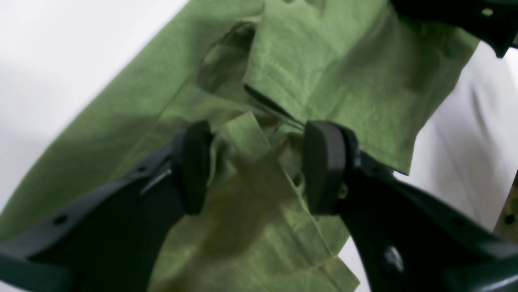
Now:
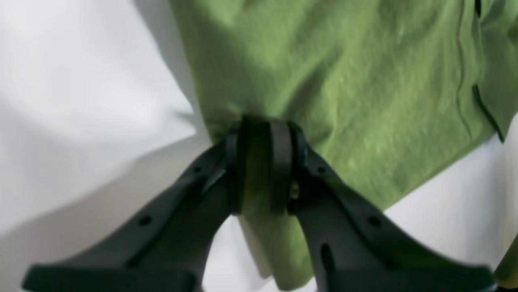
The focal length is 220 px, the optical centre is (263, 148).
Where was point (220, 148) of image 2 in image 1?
on the gripper
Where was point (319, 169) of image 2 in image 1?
on the gripper
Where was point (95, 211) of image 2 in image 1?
out of view
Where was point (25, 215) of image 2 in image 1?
out of view
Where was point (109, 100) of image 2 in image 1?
out of view
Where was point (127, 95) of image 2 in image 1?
out of view
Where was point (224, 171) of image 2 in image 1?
on the gripper
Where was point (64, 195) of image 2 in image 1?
out of view
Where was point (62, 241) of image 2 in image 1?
out of view
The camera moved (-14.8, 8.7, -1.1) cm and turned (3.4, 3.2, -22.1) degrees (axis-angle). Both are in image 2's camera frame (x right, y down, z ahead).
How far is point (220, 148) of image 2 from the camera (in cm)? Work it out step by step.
Match in image 1: it moves with the camera, so can't triangulate
Depth ~ 9.6 cm
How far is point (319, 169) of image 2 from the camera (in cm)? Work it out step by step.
Match in image 1: it moves with the camera, so can't triangulate
Depth ~ 8.8 cm
